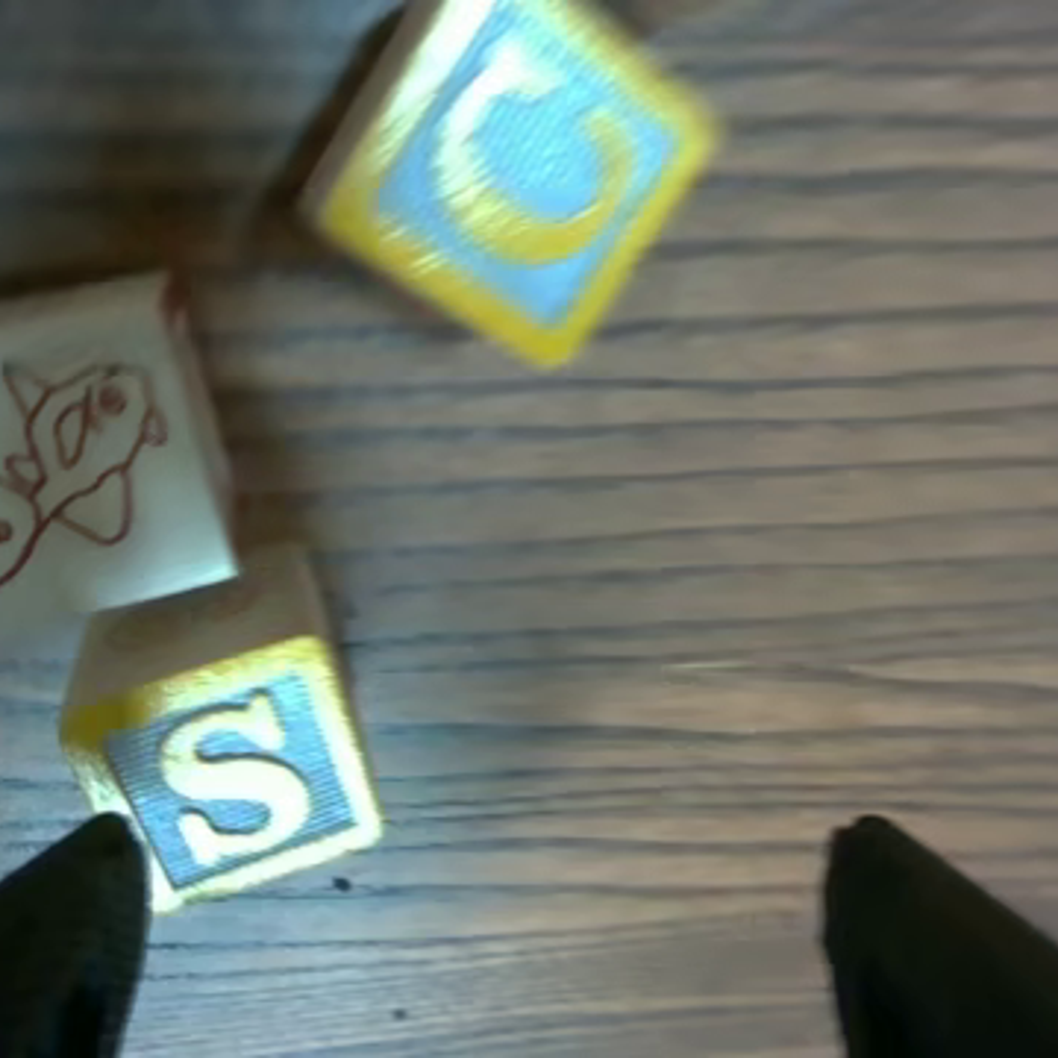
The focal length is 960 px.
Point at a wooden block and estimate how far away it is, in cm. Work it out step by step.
Position in the image: (210, 721)
Edges: (77, 777), (342, 689)
Apparent size = sqrt((342 - 77)^2 + (777 - 689)^2) = 279 px
True size ≈ 3.0 cm
Depth = focal length * true size / apparent size = 960 * 3.0 / 279 = 10.3 cm
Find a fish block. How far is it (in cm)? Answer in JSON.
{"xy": [24, 412], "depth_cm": 8.8}
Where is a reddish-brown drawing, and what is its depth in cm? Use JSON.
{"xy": [92, 412], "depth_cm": 8.9}
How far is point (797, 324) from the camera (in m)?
0.138
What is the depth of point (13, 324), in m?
0.086
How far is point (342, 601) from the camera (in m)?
0.135
